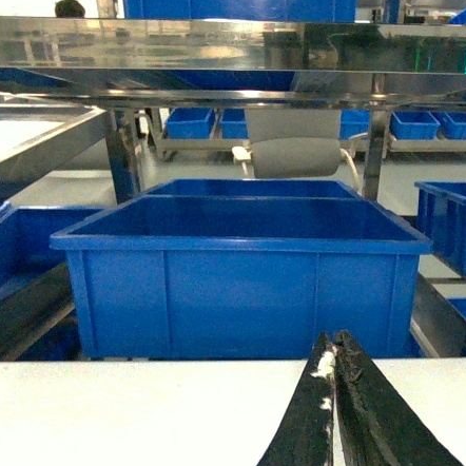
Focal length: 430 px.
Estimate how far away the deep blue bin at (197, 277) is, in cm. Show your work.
True size: about 42.5 cm
Opposite edges: (71, 275), (414, 281)
Size in pixels = sqrt((414 - 71)^2 + (281 - 275)^2) = 343 px
Depth = focal length * true size / size in pixels = 430 * 42.5 / 343 = 53.3 cm
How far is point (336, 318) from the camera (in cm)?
55.0
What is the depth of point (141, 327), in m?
0.538
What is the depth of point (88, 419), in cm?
41.2
